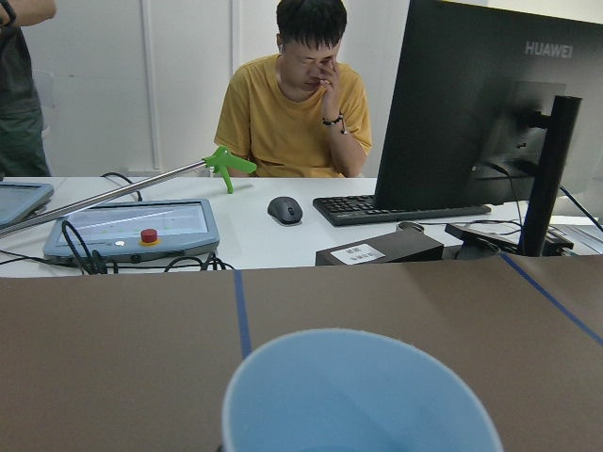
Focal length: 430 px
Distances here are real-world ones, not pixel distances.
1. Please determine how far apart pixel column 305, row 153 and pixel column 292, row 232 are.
about 0.370 m
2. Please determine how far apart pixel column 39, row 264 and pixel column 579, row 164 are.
about 0.927 m
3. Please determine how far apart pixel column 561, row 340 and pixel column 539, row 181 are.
about 0.314 m
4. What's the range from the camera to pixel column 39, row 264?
about 0.697 m
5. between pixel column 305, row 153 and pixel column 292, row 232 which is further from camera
pixel column 305, row 153
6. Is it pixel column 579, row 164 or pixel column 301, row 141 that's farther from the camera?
pixel column 301, row 141
